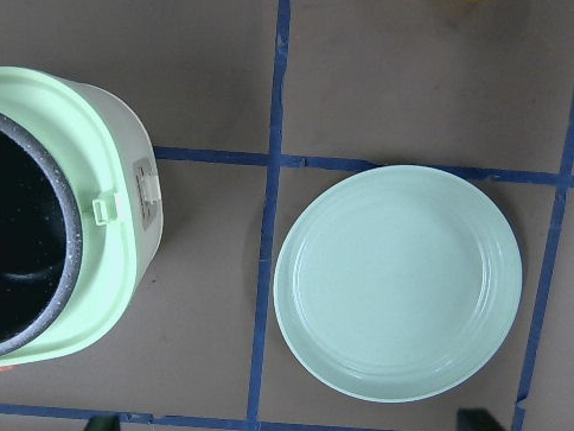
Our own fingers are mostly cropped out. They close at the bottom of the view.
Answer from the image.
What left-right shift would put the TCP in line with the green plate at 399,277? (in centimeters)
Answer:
11.7 to the right
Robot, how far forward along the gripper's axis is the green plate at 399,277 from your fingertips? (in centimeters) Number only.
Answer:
30.1
